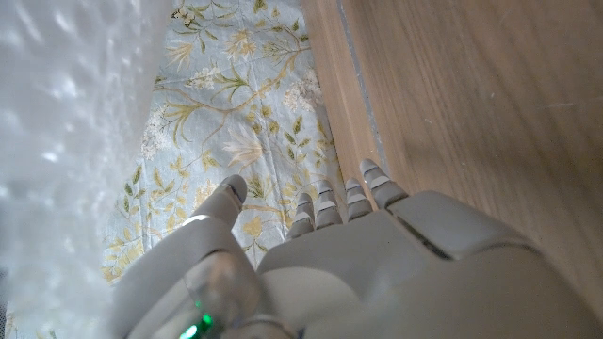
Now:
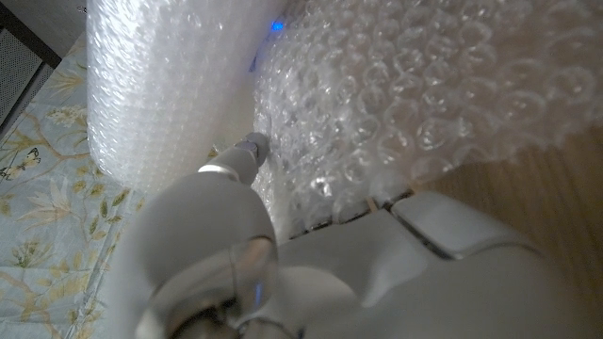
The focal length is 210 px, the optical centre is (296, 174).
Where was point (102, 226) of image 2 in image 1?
[133, 202]
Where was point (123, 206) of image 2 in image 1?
[142, 180]
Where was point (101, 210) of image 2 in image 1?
[126, 191]
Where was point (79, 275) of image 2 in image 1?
[134, 243]
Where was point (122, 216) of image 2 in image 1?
[145, 188]
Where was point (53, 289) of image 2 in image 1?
[119, 259]
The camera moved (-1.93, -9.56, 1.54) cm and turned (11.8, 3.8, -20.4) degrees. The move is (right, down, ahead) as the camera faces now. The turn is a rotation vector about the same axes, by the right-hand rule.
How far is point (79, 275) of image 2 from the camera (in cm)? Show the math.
Same point in image 1: (134, 243)
Lens distortion: small, but non-square pixels can throw off triangulation
Estimated depth ≈ 44.0 cm
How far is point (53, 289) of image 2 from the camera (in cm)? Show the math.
Same point in image 1: (119, 259)
Lens distortion: small, but non-square pixels can throw off triangulation
Estimated depth ≈ 42.5 cm
